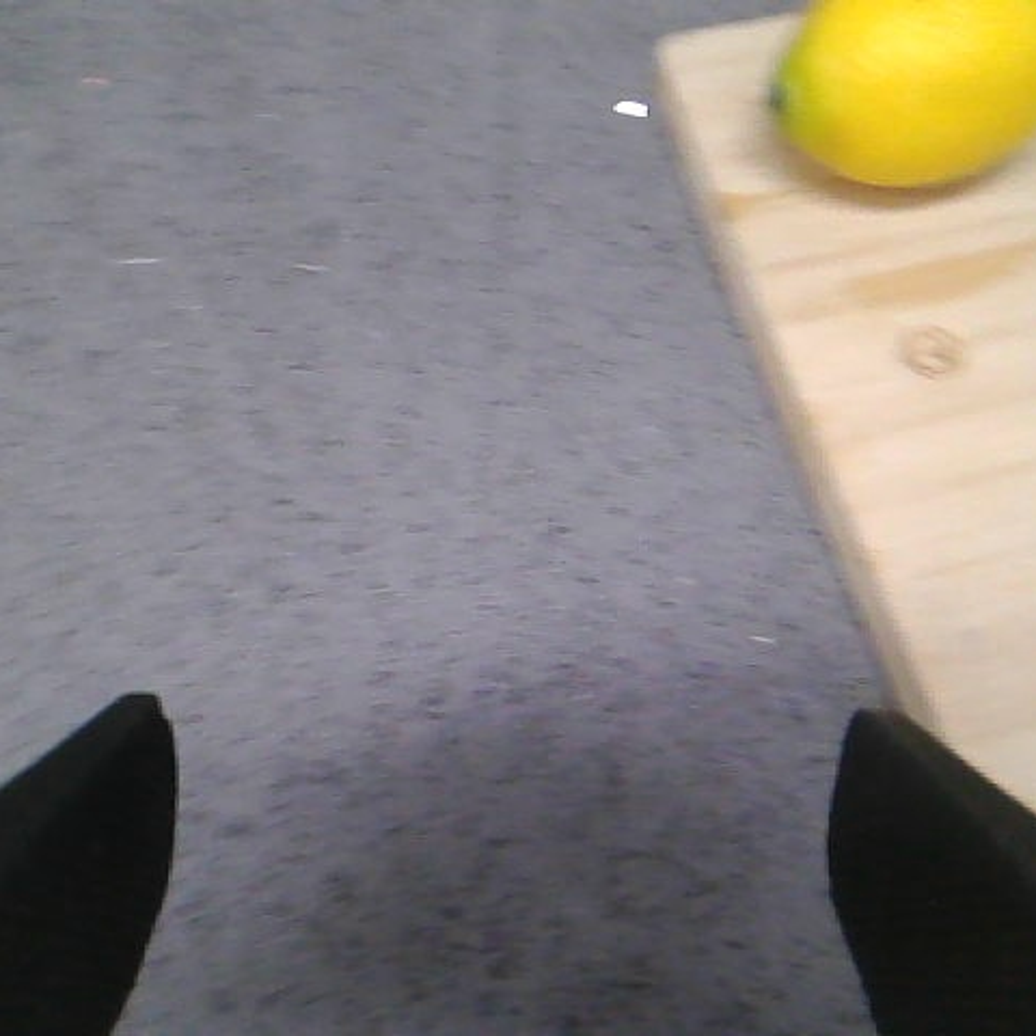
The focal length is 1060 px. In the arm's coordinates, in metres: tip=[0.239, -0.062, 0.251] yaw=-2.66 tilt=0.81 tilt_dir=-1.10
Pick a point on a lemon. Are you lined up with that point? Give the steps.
Lemon: pixel (898, 91)
Spot straight below the gripper: (477, 884)
Offset right in the image ≈ 0.097 m
Offset up in the image ≈ 0.185 m
Image right, in the arm's axes = (cos(yaw), sin(yaw)) = (cos(-2.66), sin(-2.66)) = (-0.886, -0.463)
Image up, in the arm's axes = (-sin(yaw), cos(yaw)) = (0.463, -0.886)
Move = offset right × image right + offset up × image up = 0.097 × (-0.886, -0.463) + 0.185 × (0.463, -0.886) = (0.000, -0.209) m
Target = tip + move = (0.239, -0.062) + (0.000, -0.209) = (0.239, -0.271) m
Distance to move = √(0.000² + (-0.209)²) = 0.209 m
Lined up (within 0.02 m)? 0.209 ≥ 0.02, so no
